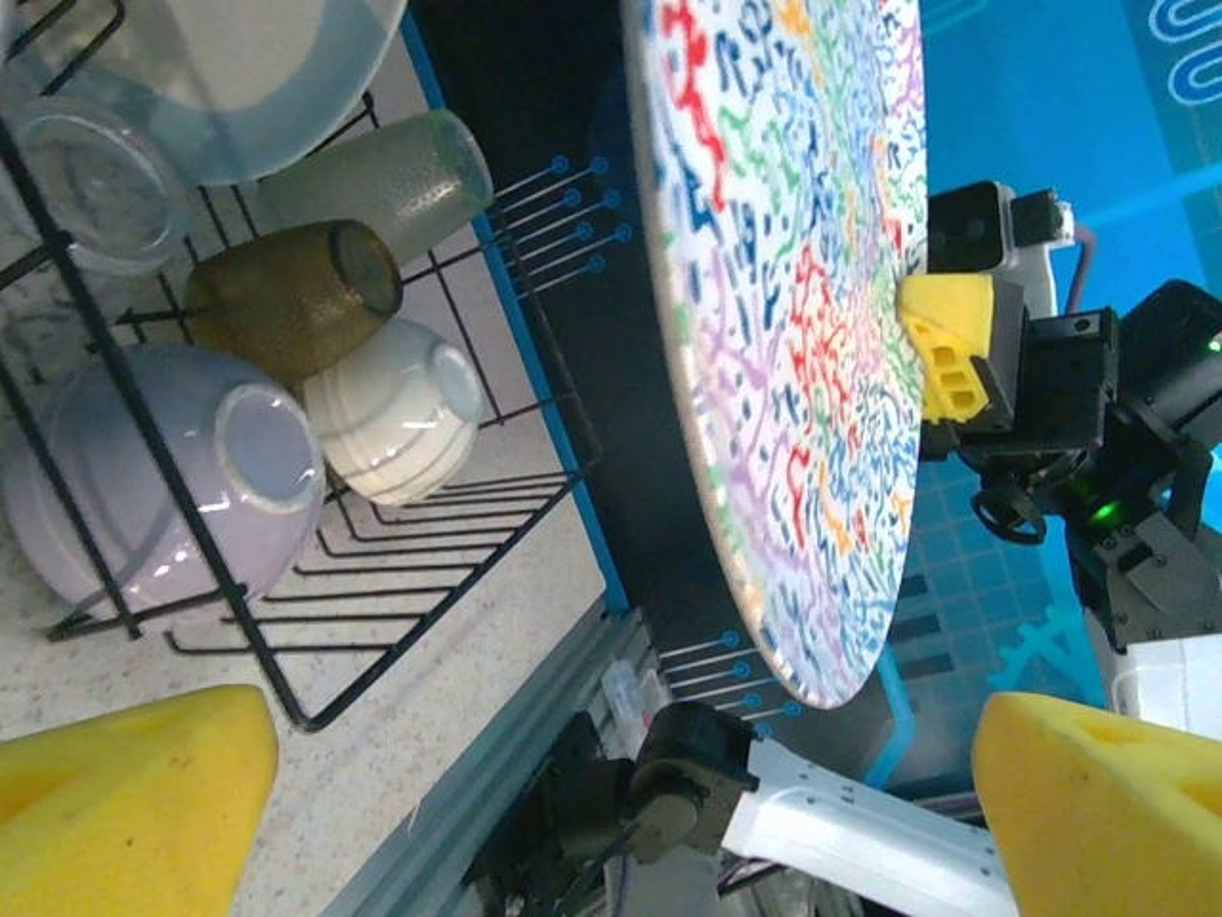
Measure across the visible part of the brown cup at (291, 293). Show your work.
Actual size ≈ 6.5 cm
Edge pixels: (263, 236), (327, 365)
Apparent size = √((327 − 263)² + (365 − 236)²) = 144 px
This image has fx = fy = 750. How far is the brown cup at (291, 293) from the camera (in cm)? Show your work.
Distance from the camera = focal length × actual size / apparent size = 750 × 6.5 / 144 = 33.9 cm
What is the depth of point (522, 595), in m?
0.605
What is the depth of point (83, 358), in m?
0.294
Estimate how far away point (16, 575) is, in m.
0.269
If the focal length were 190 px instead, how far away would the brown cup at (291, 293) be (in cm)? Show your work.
Distance from the camera = focal length × actual size / apparent size = 190 × 6.5 / 144 = 8.6 cm
